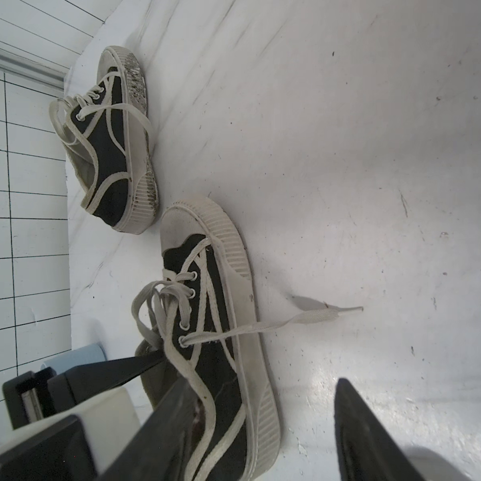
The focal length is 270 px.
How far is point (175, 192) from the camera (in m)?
0.34
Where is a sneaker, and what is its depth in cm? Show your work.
Pixel: (103, 127)
Edges: (66, 151), (153, 134)
Apparent size = √((153 − 66)² + (151 − 134)²) = 89 px
Real size ≈ 11.0 cm
Depth = focal length × real size / apparent size = 270 × 11.0 / 89 = 33.4 cm
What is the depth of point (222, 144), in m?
0.28
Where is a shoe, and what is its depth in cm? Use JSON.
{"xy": [207, 329], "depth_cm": 22.1}
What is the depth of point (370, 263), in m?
0.18
